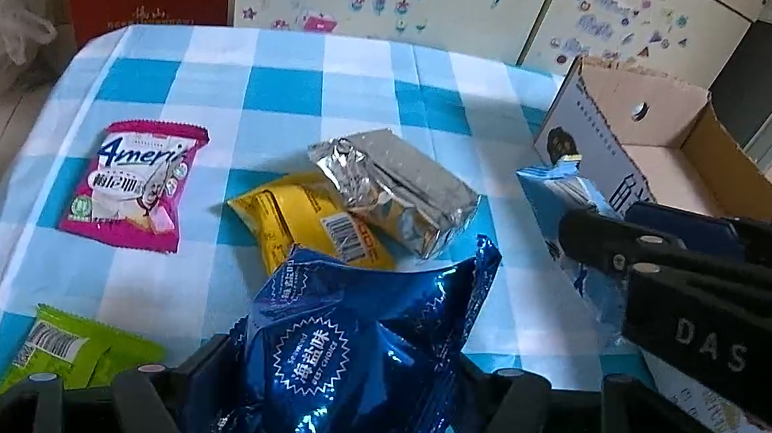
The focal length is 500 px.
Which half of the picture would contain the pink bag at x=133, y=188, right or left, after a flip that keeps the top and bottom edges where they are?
right

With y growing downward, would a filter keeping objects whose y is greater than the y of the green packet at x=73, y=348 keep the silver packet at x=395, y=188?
no

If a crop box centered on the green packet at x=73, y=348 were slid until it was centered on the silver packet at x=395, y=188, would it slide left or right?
right

